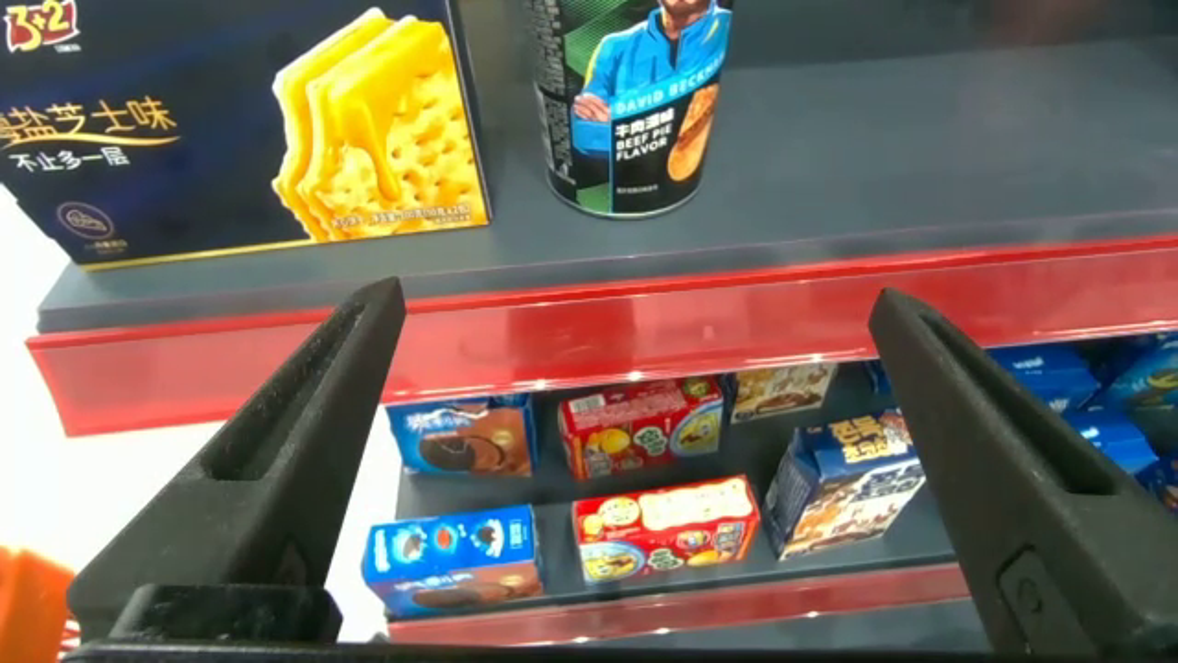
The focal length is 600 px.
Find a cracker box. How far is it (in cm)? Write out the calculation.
Pixel: (672, 527)
Endpoints: (578, 543), (758, 515)
Span in the image = √((758 − 578)² + (543 − 515)²) = 182 px
True span ≈ 14.2 cm
Distance = focal length × true span / span in the image = 600 × 14.2 / 182 = 46.8 cm
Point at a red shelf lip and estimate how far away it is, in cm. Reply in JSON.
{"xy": [836, 595], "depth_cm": 52.5}
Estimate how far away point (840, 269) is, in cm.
22.2
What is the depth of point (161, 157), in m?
0.20
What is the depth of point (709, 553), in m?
0.50
